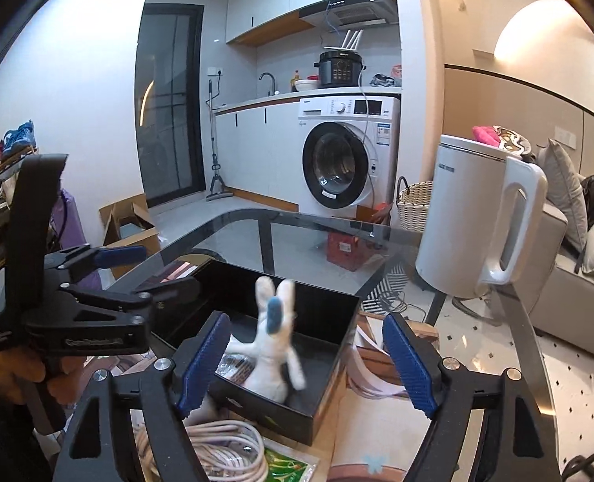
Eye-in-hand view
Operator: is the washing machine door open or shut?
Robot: shut
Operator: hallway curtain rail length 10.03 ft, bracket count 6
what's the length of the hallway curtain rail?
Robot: The hallway curtain rail is 10.03 ft long.
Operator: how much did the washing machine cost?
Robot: Can't tell the washing machine's price from a photo.
Operator: Which object, the rabbit toy at [274, 347] or the white kettle at [480, 221], has more distance to the camera?
Robot: The white kettle.
Operator: At what distance from the camera does point [405, 232] appear?
Robot: 19.6 inches.
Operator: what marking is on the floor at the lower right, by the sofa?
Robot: small dark spots on white
